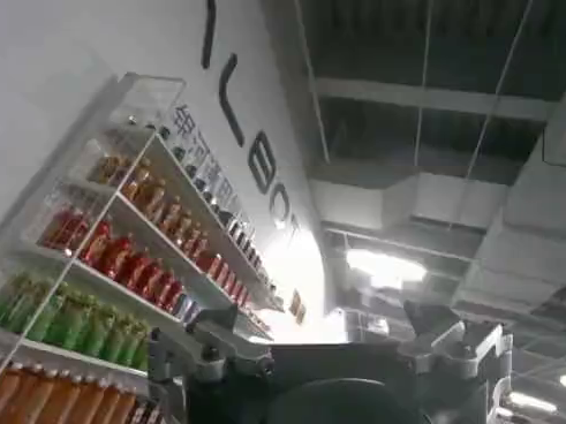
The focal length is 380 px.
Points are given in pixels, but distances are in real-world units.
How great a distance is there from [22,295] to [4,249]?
0.196 metres

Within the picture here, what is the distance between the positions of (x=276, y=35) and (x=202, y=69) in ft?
3.945

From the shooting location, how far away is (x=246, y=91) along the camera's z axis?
314.7cm

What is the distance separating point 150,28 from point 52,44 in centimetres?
59.8

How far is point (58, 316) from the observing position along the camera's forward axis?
1.617 metres

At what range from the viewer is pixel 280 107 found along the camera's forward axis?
12.634 feet

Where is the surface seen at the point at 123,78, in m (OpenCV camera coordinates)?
(-0.763, -0.639, 1.891)

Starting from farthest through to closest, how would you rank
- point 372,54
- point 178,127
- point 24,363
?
point 372,54, point 178,127, point 24,363

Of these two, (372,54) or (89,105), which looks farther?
(372,54)

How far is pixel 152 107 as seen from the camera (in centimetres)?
216.7

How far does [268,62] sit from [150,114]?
161.2 cm

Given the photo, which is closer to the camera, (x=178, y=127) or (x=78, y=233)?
(x=78, y=233)

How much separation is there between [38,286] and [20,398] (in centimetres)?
43.2

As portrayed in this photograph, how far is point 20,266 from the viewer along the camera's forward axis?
160.9 cm

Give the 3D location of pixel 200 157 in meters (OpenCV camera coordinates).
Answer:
(-0.579, -0.383, 2.732)

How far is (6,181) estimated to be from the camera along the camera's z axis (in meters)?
1.551

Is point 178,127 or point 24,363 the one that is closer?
point 24,363

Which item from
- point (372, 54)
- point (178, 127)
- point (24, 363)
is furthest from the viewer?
point (372, 54)

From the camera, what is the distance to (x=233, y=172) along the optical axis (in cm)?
321.3

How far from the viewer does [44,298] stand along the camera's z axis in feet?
5.001

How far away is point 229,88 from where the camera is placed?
2917 mm

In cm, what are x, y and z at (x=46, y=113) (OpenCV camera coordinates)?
(-98.1, -40.9, 164.7)

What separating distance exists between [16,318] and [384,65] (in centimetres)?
360.1
